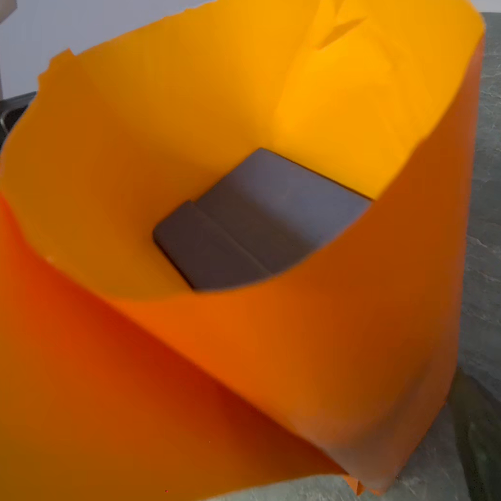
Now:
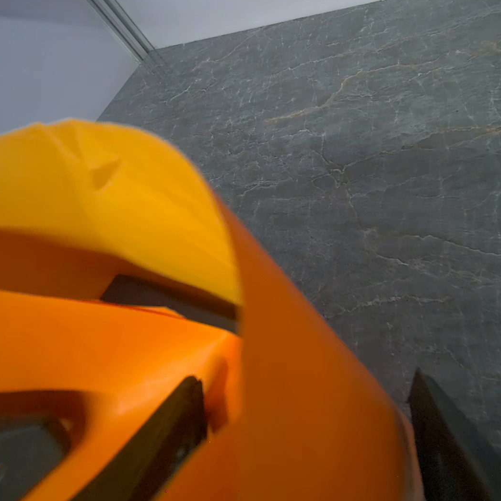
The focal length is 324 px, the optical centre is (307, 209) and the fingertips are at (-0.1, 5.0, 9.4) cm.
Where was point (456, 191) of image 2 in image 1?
out of view
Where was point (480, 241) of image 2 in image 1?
out of view
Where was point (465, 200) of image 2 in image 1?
out of view
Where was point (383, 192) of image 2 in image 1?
[483, 182]
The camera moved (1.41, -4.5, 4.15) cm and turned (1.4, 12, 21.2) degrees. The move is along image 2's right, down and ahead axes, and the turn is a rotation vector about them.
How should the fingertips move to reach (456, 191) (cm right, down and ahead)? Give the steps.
In image 1: out of view, so can't triangulate
Estimated depth ≈ 24.2 cm
Right of the camera ≈ 11.2 cm
Down from the camera ≈ -1.2 cm
Offset = (right, down, depth) − fingertips = (11.2, -1.2, 24.2) − (-0.1, 5.0, 9.4) = (11.3, -6.2, 14.8) cm
Between the fingers? no
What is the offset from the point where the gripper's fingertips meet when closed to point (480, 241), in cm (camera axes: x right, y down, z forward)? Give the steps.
In image 1: out of view, so can't triangulate
Estimated depth ≈ 21.7 cm
Right of the camera = (x − centre x) × depth / focal length = (480 − 307) × 21.7 / 324 = 11.6 cm
Down from the camera = (y − centre y) × depth / focal length = (241 − 209) × 21.7 / 324 = 2.1 cm
Offset = (right, down, depth) − fingertips = (11.6, 2.1, 21.7) − (-0.1, 5.0, 9.4) = (11.7, -2.9, 12.3) cm
Between the fingers? no
